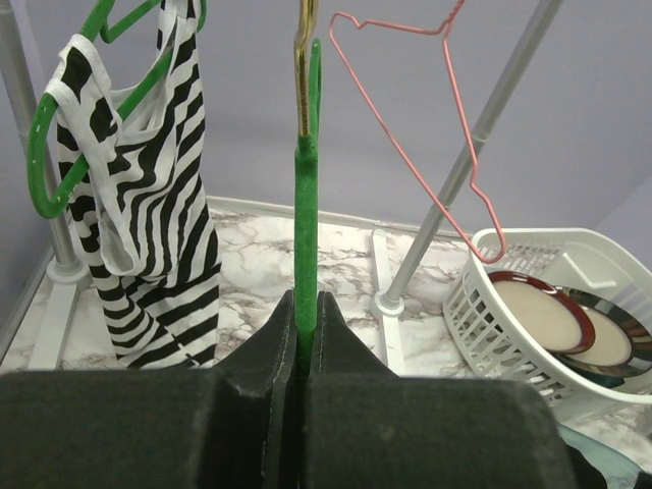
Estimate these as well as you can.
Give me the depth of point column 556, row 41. 64.5 cm
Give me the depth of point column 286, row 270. 72.3 cm
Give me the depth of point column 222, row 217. 76.8 cm
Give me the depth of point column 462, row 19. 60.9 cm
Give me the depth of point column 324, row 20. 59.3 cm
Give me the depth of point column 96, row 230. 36.0 cm
